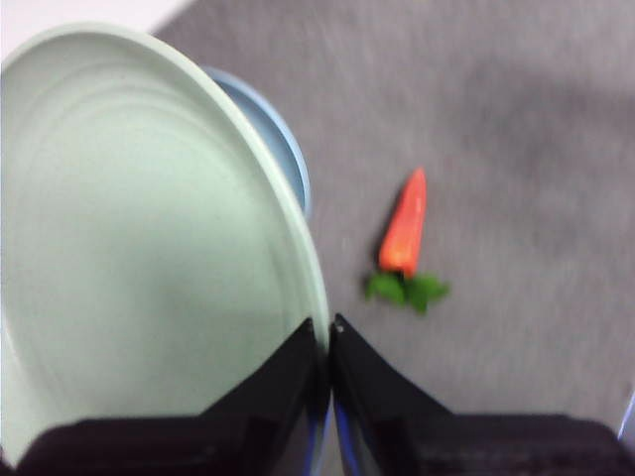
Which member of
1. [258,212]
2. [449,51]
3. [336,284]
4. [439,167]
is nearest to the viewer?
[258,212]

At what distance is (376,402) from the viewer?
0.272 feet

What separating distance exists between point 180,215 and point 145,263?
0.086 feet

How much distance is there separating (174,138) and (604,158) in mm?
532

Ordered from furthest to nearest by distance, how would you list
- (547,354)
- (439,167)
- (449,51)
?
(449,51)
(439,167)
(547,354)

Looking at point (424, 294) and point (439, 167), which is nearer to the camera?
point (424, 294)

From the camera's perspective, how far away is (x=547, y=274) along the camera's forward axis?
0.467 m

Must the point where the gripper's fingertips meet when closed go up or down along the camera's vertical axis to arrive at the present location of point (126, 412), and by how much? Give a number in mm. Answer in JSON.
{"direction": "down", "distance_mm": 45}

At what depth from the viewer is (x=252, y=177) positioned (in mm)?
148

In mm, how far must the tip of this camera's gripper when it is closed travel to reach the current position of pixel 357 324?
341

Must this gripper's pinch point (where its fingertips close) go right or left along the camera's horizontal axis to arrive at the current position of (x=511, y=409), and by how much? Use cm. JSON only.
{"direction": "right", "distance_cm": 16.9}

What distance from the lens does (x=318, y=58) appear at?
2.170 ft

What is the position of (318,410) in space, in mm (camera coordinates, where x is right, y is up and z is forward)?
(-2, -45, 118)

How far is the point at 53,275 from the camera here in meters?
0.195

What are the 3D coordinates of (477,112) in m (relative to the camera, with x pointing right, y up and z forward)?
(0.196, 0.162, 0.581)

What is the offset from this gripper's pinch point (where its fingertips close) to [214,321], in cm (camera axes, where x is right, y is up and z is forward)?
(-3.9, -0.3, 2.9)

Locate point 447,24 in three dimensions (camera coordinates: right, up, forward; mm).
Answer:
(182, 317, 668)

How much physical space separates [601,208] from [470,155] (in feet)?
0.503

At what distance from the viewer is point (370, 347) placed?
0.106 metres

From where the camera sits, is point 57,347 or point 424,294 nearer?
point 57,347

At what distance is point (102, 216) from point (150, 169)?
0.032 meters

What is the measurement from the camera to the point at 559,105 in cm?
57.1

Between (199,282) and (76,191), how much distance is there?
66 mm

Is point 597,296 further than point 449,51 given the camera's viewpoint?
No

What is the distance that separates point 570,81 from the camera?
0.589m

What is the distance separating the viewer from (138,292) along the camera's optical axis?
6.91 inches

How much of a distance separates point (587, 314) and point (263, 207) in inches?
16.28
